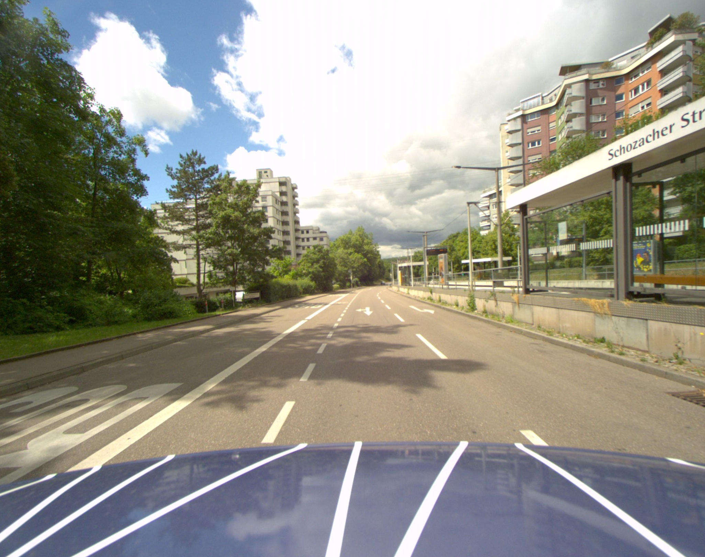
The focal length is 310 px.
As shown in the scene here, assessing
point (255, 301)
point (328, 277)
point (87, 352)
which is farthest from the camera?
point (328, 277)

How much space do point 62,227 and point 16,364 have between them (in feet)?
25.1

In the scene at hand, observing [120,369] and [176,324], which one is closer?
[120,369]

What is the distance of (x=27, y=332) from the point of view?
11650 millimetres

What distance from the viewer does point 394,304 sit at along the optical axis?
2212cm

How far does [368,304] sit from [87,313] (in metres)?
15.9

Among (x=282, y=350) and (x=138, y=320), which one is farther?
(x=138, y=320)

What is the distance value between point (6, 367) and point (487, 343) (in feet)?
35.4

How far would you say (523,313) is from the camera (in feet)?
30.3

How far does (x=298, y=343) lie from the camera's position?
351 inches

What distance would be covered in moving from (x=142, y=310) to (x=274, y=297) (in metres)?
11.0

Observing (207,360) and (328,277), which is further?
(328,277)

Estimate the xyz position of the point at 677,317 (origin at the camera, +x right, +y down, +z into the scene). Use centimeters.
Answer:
(502, 60, 469)

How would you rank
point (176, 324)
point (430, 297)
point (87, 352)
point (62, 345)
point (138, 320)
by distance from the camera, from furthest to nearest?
point (430, 297), point (138, 320), point (176, 324), point (62, 345), point (87, 352)

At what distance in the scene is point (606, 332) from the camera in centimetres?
609

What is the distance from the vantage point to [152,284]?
27.7 metres

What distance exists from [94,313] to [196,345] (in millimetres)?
9050

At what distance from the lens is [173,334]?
10927mm

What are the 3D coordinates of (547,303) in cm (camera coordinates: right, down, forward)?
(511, 66, 802)

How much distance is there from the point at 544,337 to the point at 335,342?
17.9 feet

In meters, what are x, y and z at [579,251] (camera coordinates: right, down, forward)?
(5.15, -0.62, 6.96)

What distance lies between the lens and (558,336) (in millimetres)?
7578

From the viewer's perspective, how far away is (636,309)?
19.6 feet
